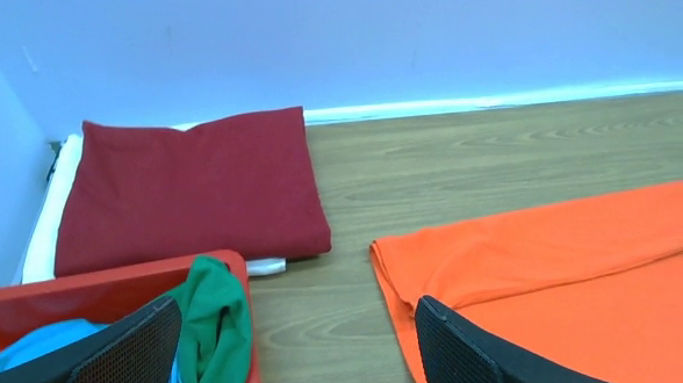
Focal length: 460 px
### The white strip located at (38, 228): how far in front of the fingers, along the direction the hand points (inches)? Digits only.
9.6

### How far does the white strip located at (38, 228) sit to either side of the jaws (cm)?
left 28.7

